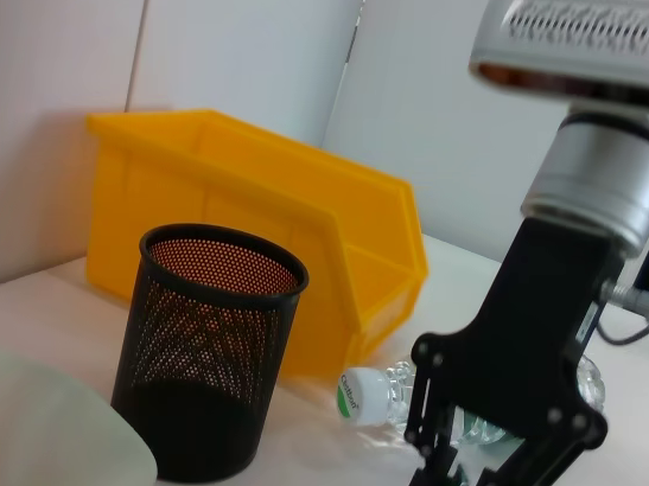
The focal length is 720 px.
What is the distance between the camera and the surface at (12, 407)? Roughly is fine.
29 cm
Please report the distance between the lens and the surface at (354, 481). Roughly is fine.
38 cm
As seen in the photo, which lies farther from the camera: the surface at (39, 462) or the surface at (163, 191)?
the surface at (163, 191)
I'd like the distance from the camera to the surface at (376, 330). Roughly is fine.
46 cm
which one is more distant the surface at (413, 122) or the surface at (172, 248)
the surface at (413, 122)
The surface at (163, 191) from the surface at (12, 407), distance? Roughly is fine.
19 cm
